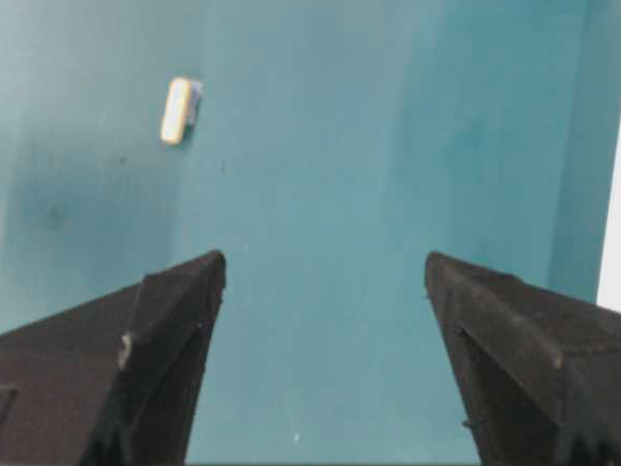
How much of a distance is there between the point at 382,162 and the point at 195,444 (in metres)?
0.129

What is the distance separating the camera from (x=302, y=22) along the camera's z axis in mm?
272

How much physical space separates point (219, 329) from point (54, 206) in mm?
80

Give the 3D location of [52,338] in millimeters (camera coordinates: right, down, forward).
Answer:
(-34, 14, 91)

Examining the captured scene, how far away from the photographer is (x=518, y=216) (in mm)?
264

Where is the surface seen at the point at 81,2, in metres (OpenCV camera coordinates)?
(-0.091, -0.091, 0.273)

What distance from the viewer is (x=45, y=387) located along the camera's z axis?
78 millimetres

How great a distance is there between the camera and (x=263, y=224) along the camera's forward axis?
0.871 ft

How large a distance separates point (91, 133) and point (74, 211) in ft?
0.103

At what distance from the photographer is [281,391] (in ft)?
0.854

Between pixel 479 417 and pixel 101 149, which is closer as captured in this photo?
pixel 479 417

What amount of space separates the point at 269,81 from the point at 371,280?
0.285ft

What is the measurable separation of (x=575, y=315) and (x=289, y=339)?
0.552 ft

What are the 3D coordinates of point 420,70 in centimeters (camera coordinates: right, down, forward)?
(4.3, -6.3, 26.9)

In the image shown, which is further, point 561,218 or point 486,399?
point 561,218

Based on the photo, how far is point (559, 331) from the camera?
0.097 m

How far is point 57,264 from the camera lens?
26.5cm

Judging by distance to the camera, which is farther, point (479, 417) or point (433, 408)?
point (433, 408)

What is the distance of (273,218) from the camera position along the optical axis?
0.265 m

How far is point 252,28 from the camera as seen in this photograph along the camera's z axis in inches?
10.69

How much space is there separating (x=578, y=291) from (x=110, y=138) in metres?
0.188
